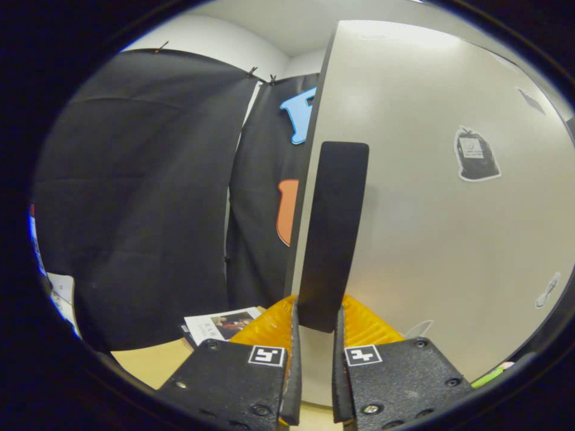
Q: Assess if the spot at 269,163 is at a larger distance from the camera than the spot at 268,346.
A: Yes.
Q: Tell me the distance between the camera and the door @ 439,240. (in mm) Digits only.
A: 122
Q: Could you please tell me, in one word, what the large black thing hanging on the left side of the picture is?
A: Curtain
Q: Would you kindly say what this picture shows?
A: It shows a gripper with two fingers in front of a large pale door-like panel, with black cloth hanging behind on the left.
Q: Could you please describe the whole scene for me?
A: A wide, round fisheye view shows a two-fingered gripper with black and orange parts in front of a large pale panel that looks like a door, with a dark vertical strip near its edge. Black cloth hangs on the left, with a blue shape and an orange shape partly visible beside the panel. A few stickers are on the panel, and some printed paper lies near the bottom left.
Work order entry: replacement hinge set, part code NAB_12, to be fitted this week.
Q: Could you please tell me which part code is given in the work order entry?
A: The part code given is NAB_12.
